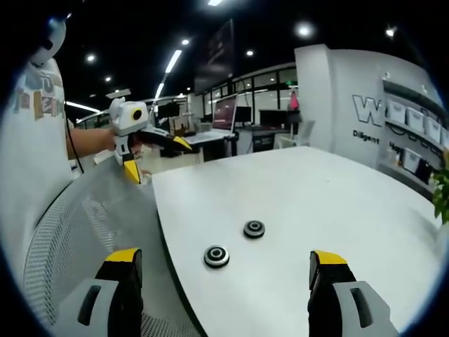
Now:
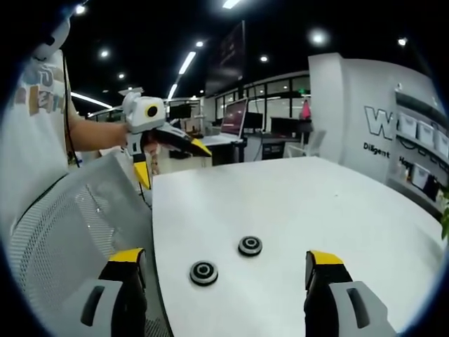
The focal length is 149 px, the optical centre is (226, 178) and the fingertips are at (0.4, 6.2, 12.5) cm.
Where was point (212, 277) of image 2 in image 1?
[224, 259]
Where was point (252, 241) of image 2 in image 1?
[255, 225]
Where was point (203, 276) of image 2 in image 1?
[216, 258]
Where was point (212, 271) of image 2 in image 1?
[224, 254]
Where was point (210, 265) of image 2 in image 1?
[222, 249]
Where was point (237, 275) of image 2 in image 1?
[245, 257]
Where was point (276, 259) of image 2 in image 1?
[278, 240]
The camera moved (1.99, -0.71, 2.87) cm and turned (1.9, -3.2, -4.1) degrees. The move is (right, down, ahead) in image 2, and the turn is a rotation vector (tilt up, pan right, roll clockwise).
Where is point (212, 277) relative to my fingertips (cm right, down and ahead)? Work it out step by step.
Same point in image 1: (224, 259)
Lens distortion: too large to triangulate
Depth by eye ≈ 17.9 cm
Right of the camera ≈ -2.0 cm
Down from the camera ≈ 14.3 cm
From the fingertips = (right, down, depth) − fingertips = (-2.0, 14.3, 17.9) − (0.4, 6.2, 12.5) = (-2.4, 8.1, 5.4) cm
Between the fingers? no
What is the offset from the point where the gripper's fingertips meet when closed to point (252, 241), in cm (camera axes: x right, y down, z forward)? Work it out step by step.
Same point in image 1: (255, 225)
Lens distortion: small
Without the rotation = (255, 225) rotated by (-1.9, 3.2, 4.1) degrees = (260, 233)
Disparity in x = 260 − 252 = 8 px, too small to triangulate
Depth by eye ≈ 24.8 cm
Right of the camera ≈ 4.7 cm
Down from the camera ≈ 11.5 cm
From the fingertips = (right, down, depth) − fingertips = (4.7, 11.5, 24.8) − (0.4, 6.2, 12.5) = (4.3, 5.3, 12.3) cm
Between the fingers? no
